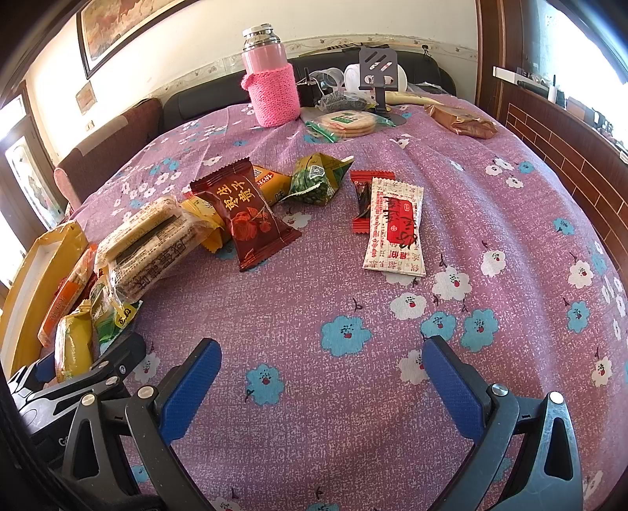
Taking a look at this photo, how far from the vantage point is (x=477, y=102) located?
0.97m

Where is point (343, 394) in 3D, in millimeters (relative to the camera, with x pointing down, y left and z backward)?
(58, -11, -103)

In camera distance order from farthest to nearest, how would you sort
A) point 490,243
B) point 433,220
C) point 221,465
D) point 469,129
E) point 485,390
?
point 469,129 > point 433,220 > point 490,243 > point 221,465 > point 485,390

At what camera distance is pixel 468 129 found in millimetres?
241

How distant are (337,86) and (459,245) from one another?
44.1cm

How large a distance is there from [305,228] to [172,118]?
5.559 ft

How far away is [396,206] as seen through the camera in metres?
0.15

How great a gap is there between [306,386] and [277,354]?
0.077 ft

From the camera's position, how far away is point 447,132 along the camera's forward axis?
25.1 centimetres

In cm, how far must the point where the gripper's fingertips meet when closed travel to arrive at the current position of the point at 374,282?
4.4

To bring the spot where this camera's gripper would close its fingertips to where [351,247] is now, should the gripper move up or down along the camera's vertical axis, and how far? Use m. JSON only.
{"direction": "up", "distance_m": 0.052}

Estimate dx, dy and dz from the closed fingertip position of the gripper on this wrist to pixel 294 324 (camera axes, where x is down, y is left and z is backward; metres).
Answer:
(-0.007, 0.015, 0.000)

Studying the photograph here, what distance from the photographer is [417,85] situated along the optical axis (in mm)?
858

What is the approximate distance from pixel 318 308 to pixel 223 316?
59 millimetres

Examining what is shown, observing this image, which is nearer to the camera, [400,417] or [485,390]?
[485,390]

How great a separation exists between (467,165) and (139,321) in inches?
12.95

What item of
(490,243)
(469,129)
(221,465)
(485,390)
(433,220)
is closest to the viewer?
(485,390)

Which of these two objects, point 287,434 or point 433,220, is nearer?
point 287,434

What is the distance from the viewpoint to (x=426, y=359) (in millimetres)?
98

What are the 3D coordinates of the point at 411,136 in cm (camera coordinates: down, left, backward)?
(-16.6, -11.3, -25.0)

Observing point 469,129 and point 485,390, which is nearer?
point 485,390

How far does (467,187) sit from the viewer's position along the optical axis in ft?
0.57

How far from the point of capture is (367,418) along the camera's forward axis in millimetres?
94

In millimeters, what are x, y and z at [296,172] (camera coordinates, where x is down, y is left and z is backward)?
(-77, 19, -180)

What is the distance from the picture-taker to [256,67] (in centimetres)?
25.9

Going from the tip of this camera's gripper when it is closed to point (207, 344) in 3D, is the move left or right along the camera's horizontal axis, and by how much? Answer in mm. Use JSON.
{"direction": "left", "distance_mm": 52}

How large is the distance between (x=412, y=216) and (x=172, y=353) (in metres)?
0.18
